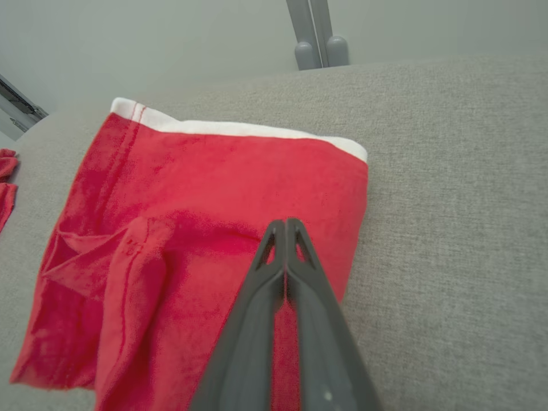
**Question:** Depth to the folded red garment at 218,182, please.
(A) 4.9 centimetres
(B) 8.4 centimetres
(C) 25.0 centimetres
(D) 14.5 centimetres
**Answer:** D

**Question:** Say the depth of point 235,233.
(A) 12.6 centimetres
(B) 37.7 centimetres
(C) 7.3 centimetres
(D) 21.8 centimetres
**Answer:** A

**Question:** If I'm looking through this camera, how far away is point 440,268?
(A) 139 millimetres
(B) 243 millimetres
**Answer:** A

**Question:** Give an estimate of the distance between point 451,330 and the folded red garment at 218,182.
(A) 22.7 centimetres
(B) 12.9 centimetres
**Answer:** B

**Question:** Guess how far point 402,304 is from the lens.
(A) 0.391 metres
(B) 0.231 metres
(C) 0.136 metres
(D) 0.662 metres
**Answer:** C

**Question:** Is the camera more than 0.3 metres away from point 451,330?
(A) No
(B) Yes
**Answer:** A

